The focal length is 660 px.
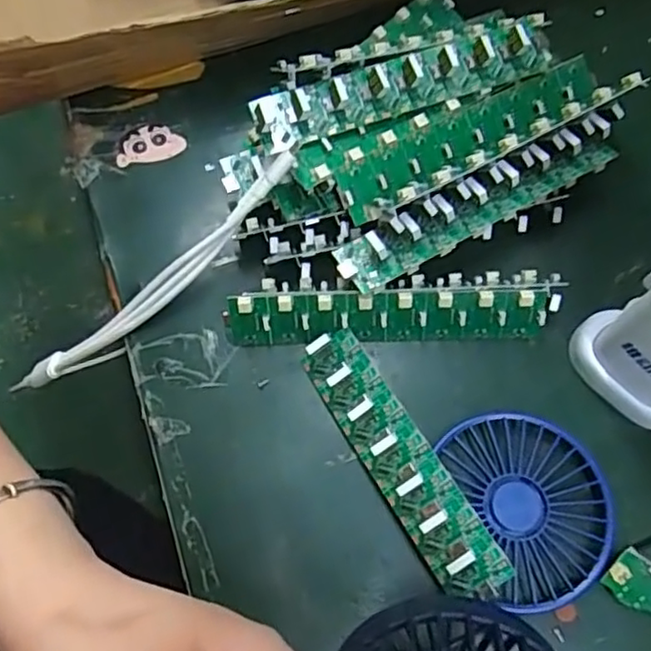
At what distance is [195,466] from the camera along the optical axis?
319 millimetres

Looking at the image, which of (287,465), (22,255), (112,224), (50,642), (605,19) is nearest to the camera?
(50,642)

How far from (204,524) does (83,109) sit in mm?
253

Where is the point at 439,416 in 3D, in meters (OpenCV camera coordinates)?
(0.058, 0.046, 0.331)

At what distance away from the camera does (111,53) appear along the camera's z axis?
0.363m

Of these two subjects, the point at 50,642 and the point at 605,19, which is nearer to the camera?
the point at 50,642

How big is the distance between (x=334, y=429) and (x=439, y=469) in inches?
2.17

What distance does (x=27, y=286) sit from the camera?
1.140 meters

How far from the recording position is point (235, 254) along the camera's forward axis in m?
0.355

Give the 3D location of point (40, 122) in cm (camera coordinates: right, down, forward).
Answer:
(-51.7, -36.7, 118.7)

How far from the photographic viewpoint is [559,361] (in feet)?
1.094

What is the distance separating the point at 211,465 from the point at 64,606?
0.105 meters

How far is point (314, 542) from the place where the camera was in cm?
30.5

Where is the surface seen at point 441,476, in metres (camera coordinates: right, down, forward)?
(0.053, 0.068, 0.297)

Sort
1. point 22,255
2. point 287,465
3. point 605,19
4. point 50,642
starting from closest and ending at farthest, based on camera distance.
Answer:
point 50,642, point 287,465, point 605,19, point 22,255

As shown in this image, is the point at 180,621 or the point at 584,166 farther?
the point at 584,166

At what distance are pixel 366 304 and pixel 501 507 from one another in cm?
11.3

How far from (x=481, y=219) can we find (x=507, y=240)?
29 mm

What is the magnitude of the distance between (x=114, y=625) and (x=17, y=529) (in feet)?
0.179

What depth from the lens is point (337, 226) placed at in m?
0.350

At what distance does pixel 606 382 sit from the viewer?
1.034ft

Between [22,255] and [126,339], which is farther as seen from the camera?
[22,255]

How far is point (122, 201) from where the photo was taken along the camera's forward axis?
0.367 metres
